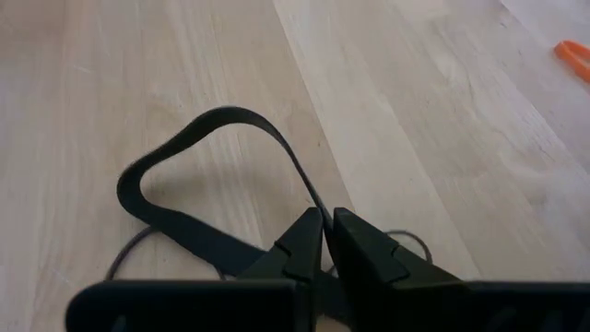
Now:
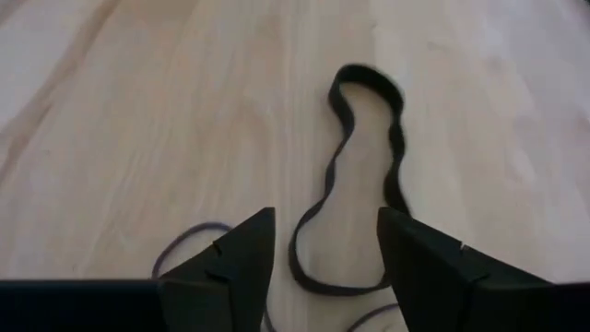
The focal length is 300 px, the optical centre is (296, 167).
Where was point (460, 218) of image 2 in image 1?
[398, 136]
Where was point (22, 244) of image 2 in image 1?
out of view
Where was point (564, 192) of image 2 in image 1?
[492, 77]
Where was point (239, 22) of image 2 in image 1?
[121, 21]
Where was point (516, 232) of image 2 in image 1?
[455, 131]
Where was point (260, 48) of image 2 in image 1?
[152, 40]
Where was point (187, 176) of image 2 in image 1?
[111, 193]
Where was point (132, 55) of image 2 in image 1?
[14, 93]
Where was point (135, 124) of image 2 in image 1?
[41, 162]
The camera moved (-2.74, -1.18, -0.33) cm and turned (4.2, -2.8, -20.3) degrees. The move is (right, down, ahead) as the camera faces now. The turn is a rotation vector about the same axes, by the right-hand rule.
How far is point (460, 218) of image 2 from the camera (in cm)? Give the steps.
Match in image 1: (398, 136)
Lens distortion: small
Corrected for the turn = (398, 136) rotated by (-4.2, 2.8, 20.3) degrees = (415, 198)
Parallax in x = 415 - 460 = -45 px
Pixels from centre = 415 - 296 = 119 px
Depth = (focal length * move right - pixels from centre * move ahead) / parallax = (300 * (-2.74) - 119 * (-0.33)) / (-45) = (-822 - (-39.27)) / (-45) = -782.73 / (-45) = 17.4 cm
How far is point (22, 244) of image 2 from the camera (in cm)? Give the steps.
Match in image 1: out of view, so can't triangulate
Estimated depth: about 12.0 cm
